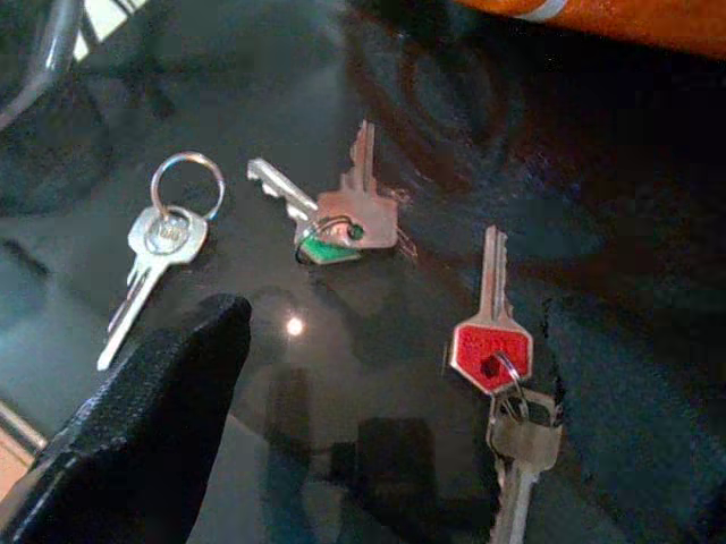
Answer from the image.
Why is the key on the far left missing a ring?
It isn't missing one; a silver metal ring is attached to it.
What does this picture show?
Several metal keys, some joined by rings, lie on a dark, shiny surface with a black gripper finger reaching in from the lower left.
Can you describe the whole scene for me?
Three groups of keys are spread over a dark, glossy surface that reflects a bright spot of light: a single key on a ring at the left, a pair with a green-headed key near the middle, and a pair with a red-headed key at the right. A black finger-like gripper part reaches in from the lower left, and something orange shows at the top right edge.
Is the spot at pixel <199, 96> farther from the camera than the red-tagged key @ <490, 339>, or is it the other way around? Answer in a sentence.
The spot at pixel <199, 96>, it's more distant.
